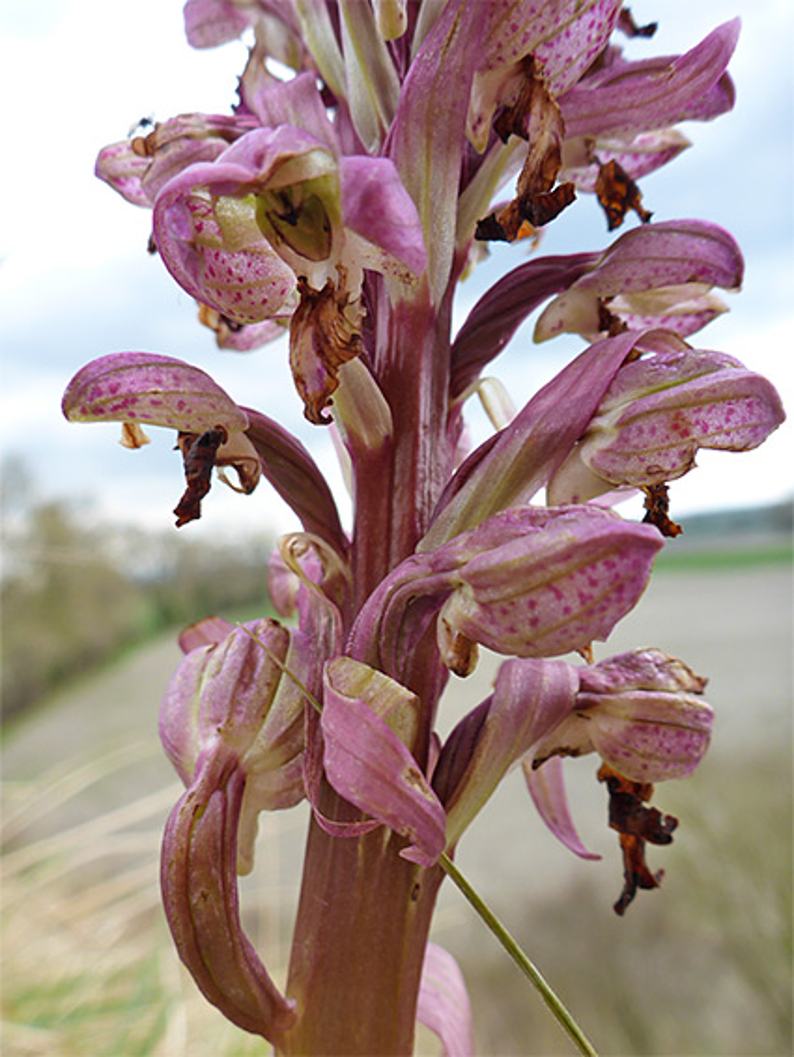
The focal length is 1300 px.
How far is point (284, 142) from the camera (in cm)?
10.7
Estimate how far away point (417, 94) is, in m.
0.119
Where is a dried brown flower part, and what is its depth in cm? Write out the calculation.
Pixel: (537, 163)
Edges: (514, 239), (533, 56)
Size in pixels = sqrt((533 - 514)**2 + (239 - 56)**2) = 184 px
Real size ~ 1.7 cm
Depth = focal length * real size / size in pixels = 1300 * 1.7 / 184 = 12.0 cm
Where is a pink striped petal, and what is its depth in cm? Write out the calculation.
Pixel: (378, 759)
Edges: (331, 662), (428, 865)
Size in pixels = sqrt((428 - 331)**2 + (865 - 662)**2) = 225 px
Real size ~ 1.9 cm
Depth = focal length * real size / size in pixels = 1300 * 1.9 / 225 = 11.0 cm
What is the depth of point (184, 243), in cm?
11.7
